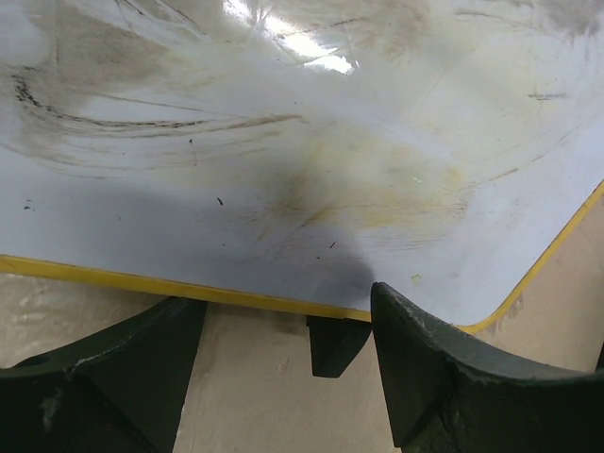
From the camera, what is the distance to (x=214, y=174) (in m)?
0.110

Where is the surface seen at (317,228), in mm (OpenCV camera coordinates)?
(4, 0, 130)

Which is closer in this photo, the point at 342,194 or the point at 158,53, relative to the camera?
the point at 158,53

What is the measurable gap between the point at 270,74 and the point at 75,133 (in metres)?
0.054

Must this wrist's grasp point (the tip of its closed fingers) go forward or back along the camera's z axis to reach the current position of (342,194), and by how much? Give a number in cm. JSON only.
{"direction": "back", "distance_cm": 2.1}

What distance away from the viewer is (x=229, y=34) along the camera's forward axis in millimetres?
97

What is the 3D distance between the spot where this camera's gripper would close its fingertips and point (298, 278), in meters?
0.015

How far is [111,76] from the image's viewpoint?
3.67 inches

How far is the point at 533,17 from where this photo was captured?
119 millimetres

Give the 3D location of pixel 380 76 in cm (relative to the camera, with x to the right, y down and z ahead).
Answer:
(2.3, -4.7, 11.3)

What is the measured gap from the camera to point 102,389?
7.2 cm

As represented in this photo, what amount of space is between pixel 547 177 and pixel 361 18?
10.8 cm

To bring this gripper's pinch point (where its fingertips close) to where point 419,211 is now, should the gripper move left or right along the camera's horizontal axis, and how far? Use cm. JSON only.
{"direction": "right", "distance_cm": 5.1}

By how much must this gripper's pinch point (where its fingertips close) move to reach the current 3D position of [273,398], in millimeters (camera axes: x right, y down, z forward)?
(-7, 51, 17)

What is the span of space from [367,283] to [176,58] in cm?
10.3

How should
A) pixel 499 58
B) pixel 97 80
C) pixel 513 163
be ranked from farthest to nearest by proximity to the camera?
1. pixel 513 163
2. pixel 499 58
3. pixel 97 80

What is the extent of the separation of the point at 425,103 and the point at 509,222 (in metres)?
0.074

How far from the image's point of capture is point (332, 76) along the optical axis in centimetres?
10.8

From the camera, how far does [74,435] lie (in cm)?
6.4

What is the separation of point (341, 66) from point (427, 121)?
0.121 feet

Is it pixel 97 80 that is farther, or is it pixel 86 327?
pixel 86 327

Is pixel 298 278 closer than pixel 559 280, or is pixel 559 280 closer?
pixel 298 278

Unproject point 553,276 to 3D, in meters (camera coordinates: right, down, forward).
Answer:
(0.188, 0.036, 0.277)

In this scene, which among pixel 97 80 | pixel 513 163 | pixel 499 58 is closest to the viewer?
pixel 97 80

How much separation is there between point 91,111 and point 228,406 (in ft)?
0.408

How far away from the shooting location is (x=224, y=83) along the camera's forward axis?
101mm

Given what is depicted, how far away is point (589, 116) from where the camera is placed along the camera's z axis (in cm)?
14.6
